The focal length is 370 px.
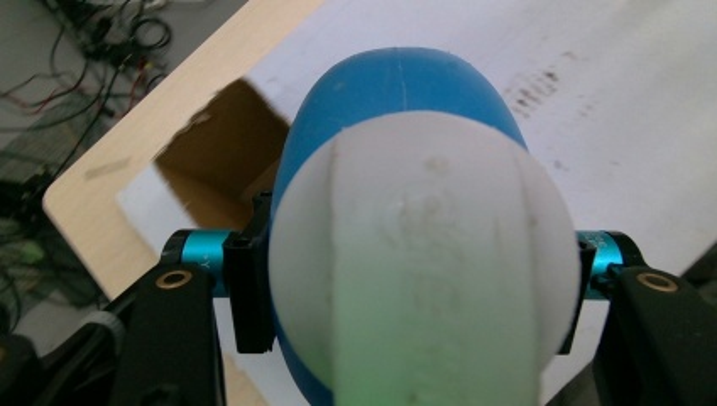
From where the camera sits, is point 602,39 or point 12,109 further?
point 12,109

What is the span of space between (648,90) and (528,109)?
13.1cm

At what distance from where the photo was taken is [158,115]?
0.483m

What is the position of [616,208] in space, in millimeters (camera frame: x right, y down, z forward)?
(276, 6, 390)

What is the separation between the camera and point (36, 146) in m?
1.262

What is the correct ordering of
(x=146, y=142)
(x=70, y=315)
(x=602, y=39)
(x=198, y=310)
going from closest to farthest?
(x=198, y=310)
(x=602, y=39)
(x=146, y=142)
(x=70, y=315)

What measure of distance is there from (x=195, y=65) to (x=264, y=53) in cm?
9.8

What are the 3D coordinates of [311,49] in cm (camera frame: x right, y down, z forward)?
(-5.8, -19.0, 45.3)

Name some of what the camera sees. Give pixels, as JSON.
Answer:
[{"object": "white cap", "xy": [415, 261]}]

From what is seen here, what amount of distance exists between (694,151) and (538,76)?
0.589 ft

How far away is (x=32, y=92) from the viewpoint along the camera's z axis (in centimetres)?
129.3

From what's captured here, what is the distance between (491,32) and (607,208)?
238 mm

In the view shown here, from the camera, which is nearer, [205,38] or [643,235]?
[643,235]

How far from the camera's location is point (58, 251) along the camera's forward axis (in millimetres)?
1154

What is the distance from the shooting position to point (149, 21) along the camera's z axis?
1.292m

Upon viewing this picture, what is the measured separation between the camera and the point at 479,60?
428mm

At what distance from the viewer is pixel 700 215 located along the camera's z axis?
38.1 centimetres

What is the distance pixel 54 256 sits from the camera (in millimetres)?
1154
